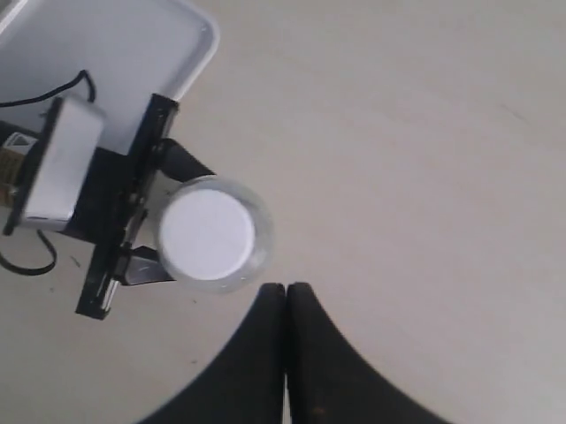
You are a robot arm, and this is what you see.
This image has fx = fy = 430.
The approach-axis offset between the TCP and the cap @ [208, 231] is 7.2 centimeters.
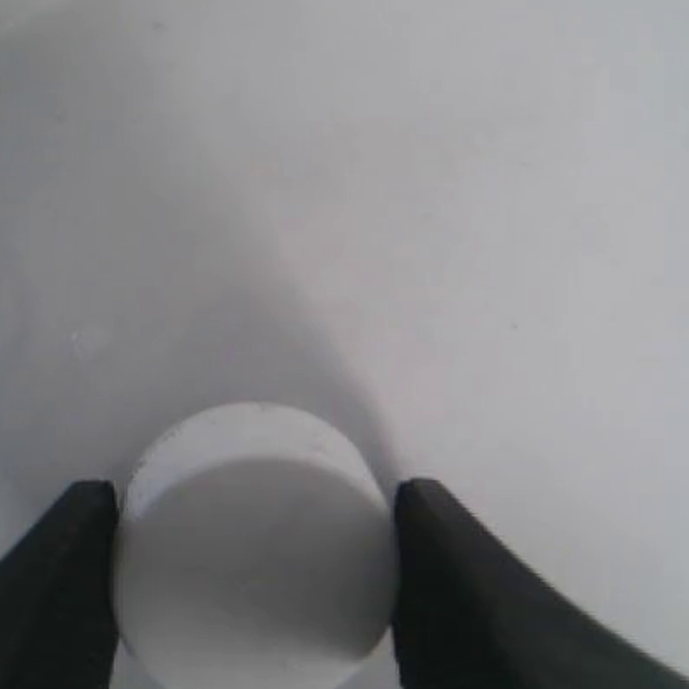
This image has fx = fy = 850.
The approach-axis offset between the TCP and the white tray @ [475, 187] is 3.1 centimeters.
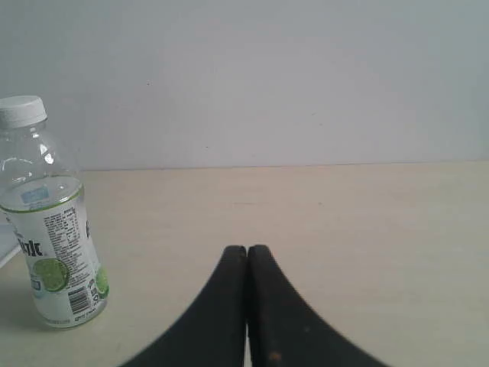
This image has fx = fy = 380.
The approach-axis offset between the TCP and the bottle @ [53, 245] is 18.2 centimeters.
